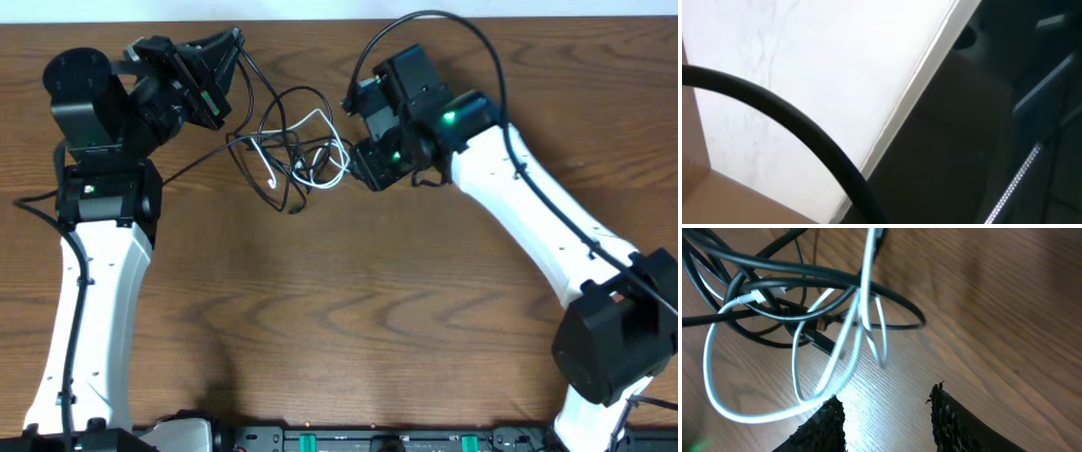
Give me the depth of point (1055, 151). 23.6 inches
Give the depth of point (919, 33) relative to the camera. 17.8 inches
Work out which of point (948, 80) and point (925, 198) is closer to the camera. point (948, 80)
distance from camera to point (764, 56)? 23.6 inches
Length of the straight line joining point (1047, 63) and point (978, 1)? 5.9 inches
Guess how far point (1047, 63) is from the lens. 19.5 inches
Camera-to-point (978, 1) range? 16.1 inches
